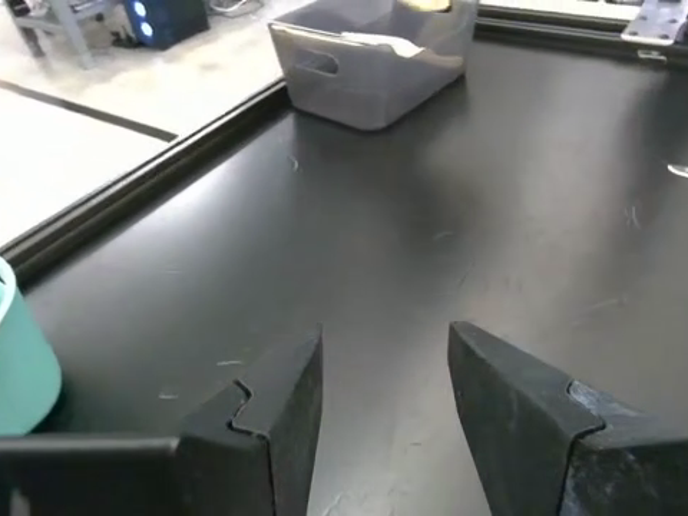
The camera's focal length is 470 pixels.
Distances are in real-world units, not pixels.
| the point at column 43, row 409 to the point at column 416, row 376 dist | 201mm |
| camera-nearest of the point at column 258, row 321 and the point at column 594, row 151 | The point at column 258, row 321 |
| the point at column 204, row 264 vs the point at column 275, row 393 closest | The point at column 275, row 393 |
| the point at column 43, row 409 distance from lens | 245mm |
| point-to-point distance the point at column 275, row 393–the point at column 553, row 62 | 568mm |
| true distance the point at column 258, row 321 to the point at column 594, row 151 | 311mm |
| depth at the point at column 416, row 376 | 253mm |
